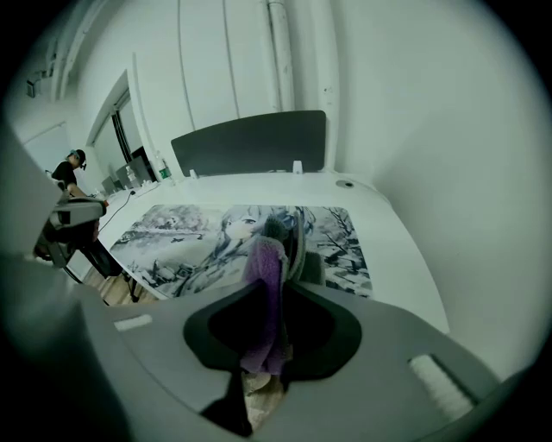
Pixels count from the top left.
How far from the camera would you say pixel x=310, y=108 is? Around 473mm
Pixel x=347, y=165 closer than pixel x=277, y=331? (yes/no) No
If you stretched a string from pixel x=259, y=153 straight to pixel x=292, y=267, how long would it be? Around 547mm
Out of pixel x=294, y=171 and pixel x=292, y=267, which is closer in? Pixel x=292, y=267
How long would a straight line from pixel x=347, y=165 to pixel x=310, y=108 be? Around 316mm
What is the depth value of pixel x=211, y=123? Around 587mm
Pixel x=259, y=153: less than 800mm from camera? (yes/no) Yes
